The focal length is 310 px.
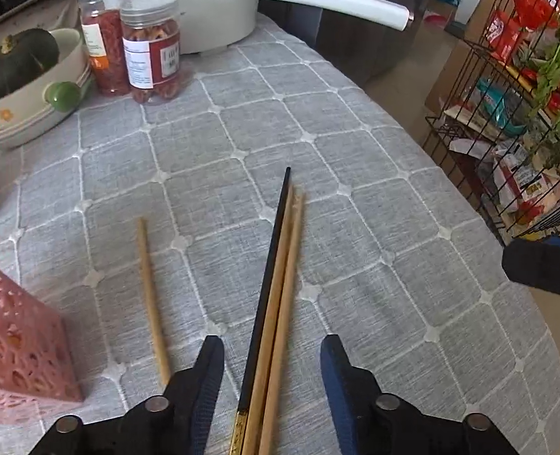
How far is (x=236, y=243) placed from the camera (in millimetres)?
230

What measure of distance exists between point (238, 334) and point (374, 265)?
0.381 feet

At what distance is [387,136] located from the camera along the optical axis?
32.3cm

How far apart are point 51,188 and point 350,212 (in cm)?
27.3

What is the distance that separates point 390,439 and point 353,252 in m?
0.18

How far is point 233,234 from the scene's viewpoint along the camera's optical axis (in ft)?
0.77

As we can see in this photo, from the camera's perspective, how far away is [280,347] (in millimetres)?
187

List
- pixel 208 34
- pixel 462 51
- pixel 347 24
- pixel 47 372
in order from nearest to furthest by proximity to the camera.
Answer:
pixel 47 372 < pixel 208 34 < pixel 347 24 < pixel 462 51

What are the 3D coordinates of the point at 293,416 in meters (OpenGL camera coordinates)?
(0.009, -0.116, -0.167)

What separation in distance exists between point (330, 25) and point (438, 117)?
276mm

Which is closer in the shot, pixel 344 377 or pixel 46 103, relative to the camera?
pixel 344 377

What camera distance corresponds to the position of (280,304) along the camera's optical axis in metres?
0.21

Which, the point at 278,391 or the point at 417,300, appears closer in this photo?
the point at 278,391

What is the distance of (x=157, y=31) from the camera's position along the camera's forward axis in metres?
0.24

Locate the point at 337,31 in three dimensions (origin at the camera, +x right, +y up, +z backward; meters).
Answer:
(0.117, 0.408, -0.545)

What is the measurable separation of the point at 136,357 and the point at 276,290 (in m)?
0.11

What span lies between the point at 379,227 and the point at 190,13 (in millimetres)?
321

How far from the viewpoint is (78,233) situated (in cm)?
21.5

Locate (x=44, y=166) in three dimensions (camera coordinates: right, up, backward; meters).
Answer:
(-0.234, 0.069, -0.244)

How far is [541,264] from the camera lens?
0.09m

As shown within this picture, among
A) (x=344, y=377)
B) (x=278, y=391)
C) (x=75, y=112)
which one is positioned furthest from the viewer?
(x=75, y=112)

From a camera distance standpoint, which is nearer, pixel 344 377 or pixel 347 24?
pixel 344 377

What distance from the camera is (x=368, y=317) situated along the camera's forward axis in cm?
21.0
